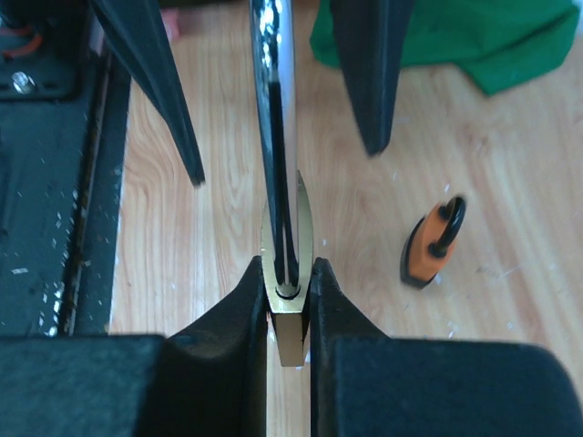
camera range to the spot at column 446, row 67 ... 13 inches
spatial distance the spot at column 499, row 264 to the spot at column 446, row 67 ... 7 inches
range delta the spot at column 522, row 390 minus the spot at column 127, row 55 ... -4 inches
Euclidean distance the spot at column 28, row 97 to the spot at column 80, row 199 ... 4 inches
